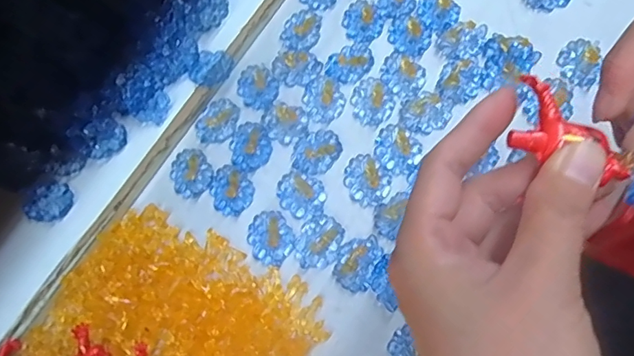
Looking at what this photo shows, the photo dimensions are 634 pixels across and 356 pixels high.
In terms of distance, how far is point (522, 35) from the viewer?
14.05 inches

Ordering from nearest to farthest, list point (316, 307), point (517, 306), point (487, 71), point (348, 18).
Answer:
point (517, 306) → point (316, 307) → point (487, 71) → point (348, 18)

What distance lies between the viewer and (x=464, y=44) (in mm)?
359

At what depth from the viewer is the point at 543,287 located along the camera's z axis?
0.449ft

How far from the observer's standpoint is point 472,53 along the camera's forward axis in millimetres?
359

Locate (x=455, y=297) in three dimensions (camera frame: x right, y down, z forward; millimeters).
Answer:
(41, 36, 142)

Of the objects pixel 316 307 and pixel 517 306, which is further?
pixel 316 307

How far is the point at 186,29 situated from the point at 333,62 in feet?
0.369

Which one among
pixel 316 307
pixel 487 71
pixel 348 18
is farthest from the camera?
pixel 348 18

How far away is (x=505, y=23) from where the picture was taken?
36.6 centimetres

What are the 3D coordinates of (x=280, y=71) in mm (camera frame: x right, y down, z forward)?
(-28, -83, 370)

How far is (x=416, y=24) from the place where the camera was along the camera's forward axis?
1.194ft

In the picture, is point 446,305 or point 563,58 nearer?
point 446,305

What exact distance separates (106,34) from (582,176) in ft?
1.058

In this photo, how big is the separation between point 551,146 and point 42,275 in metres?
0.325

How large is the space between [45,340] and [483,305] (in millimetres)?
302

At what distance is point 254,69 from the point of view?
0.372 meters

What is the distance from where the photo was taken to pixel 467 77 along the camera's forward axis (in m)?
0.351

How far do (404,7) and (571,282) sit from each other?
11.42 inches

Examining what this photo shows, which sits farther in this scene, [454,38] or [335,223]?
[454,38]

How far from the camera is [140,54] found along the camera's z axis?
1.152 feet

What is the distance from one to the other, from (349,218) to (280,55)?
0.140 metres

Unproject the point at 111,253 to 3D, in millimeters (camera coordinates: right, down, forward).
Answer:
(-140, 51, 327)
